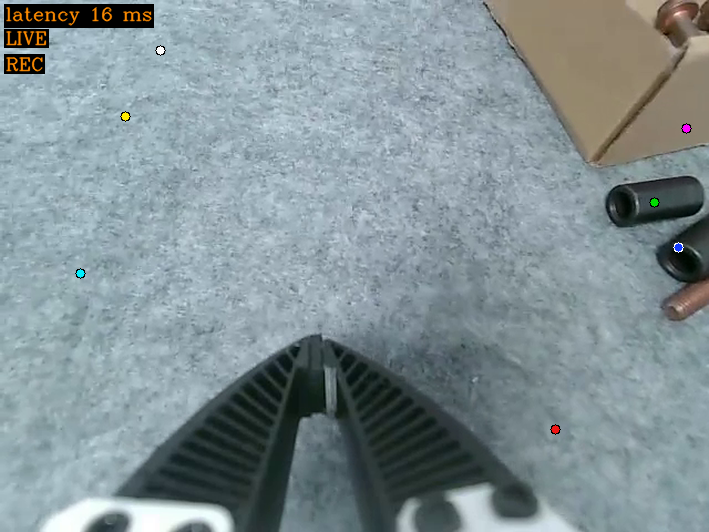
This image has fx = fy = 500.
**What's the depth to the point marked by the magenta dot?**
About 222 millimetres.

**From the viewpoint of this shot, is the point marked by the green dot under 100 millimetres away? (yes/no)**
No.

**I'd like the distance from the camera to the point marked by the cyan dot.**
About 184 millimetres.

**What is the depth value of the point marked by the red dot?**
About 178 millimetres.

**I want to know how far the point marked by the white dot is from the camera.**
About 235 millimetres.

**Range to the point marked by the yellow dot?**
About 216 millimetres.

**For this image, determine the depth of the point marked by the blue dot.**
About 203 millimetres.

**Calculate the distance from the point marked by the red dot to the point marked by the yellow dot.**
About 212 millimetres.

